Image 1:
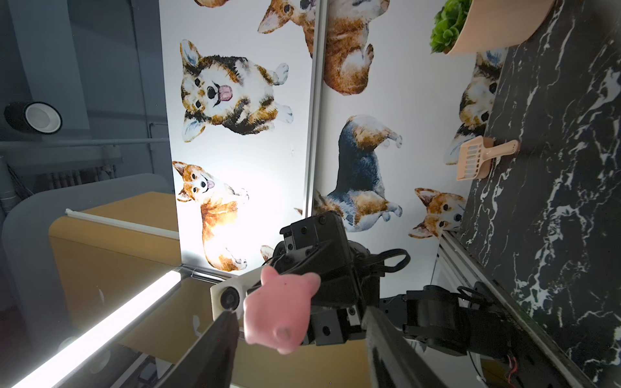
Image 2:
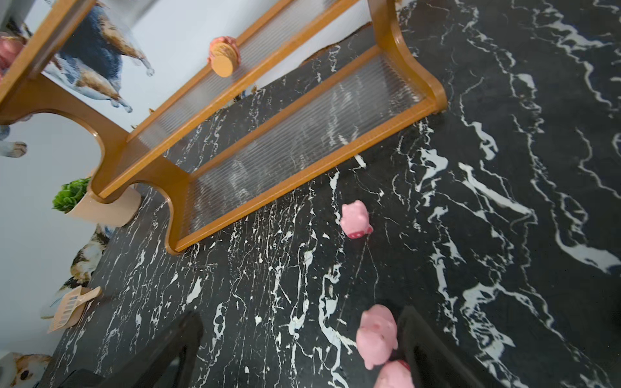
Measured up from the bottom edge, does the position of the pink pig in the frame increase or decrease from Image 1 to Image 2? increase
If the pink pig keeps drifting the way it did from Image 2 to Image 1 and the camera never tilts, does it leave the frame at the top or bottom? bottom
